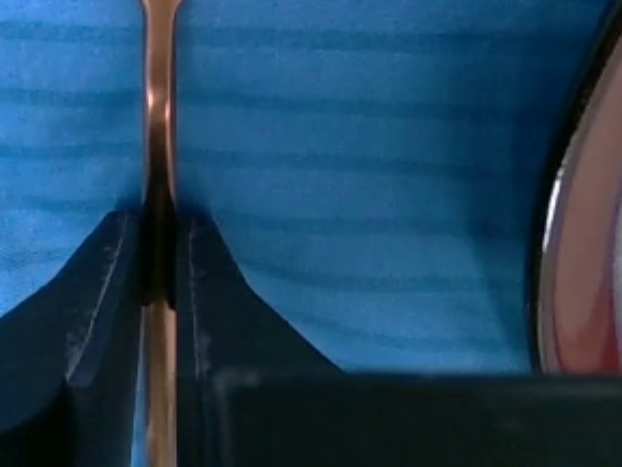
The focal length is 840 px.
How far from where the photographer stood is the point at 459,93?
0.420 ft

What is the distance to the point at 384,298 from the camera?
0.151 meters

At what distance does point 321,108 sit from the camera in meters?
0.128

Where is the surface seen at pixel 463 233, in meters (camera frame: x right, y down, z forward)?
(0.025, 0.000, 0.144)

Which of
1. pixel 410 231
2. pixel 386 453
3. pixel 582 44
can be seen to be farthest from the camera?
pixel 410 231

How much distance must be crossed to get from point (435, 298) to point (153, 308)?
0.159 ft

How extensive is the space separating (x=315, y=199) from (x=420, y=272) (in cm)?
2.4

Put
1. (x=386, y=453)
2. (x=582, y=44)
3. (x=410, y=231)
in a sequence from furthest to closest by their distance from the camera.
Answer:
1. (x=410, y=231)
2. (x=582, y=44)
3. (x=386, y=453)

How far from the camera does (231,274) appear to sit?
11.2 centimetres

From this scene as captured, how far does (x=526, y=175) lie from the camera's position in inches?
5.39

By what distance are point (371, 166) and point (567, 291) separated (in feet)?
0.110

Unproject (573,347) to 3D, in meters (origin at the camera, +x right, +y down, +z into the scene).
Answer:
(0.039, 0.017, 0.136)

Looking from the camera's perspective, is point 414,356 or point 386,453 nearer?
point 386,453

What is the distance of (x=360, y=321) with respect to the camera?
0.505ft

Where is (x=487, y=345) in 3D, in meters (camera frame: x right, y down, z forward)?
(0.031, 0.019, 0.158)

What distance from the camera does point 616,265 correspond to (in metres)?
0.141

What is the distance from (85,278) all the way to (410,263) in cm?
6.1

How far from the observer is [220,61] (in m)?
0.123

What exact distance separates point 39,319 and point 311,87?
0.055 meters

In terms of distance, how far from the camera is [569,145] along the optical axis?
10.8cm

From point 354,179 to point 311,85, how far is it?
1.9 centimetres

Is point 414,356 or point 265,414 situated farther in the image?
point 414,356
